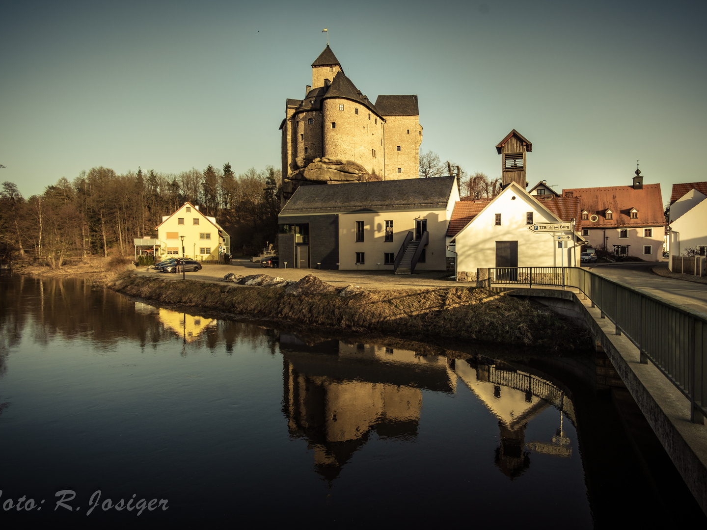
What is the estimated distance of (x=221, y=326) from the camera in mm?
19482

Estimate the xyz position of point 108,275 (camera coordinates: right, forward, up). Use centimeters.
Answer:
(-2384, 4195, -97)

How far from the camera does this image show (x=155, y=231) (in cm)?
6095

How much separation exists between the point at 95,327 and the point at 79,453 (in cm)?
1348

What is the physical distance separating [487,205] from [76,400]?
19.1m

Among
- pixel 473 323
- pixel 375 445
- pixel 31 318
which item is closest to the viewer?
pixel 375 445

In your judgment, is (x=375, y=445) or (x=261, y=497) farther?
(x=375, y=445)

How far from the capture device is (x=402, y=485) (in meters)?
6.40

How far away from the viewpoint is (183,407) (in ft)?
31.8

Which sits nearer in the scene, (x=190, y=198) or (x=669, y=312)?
(x=669, y=312)

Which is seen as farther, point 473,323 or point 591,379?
point 473,323

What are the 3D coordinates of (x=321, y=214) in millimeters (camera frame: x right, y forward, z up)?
(-2603, 35103, 4209)

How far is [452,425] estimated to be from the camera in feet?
27.9

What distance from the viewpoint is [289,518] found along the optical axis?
5697mm

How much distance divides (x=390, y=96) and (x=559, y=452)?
6478 cm

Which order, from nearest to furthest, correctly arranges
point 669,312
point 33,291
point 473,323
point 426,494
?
point 669,312 < point 426,494 < point 473,323 < point 33,291

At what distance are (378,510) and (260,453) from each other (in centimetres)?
258

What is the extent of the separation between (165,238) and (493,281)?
43.2 m

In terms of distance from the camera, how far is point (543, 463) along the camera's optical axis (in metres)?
6.99

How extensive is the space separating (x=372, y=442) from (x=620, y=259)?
142ft

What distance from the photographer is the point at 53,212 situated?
5259cm

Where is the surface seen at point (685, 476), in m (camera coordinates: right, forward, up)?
(3.11, 3.79, -1.97)

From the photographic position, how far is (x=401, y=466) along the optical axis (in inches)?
273
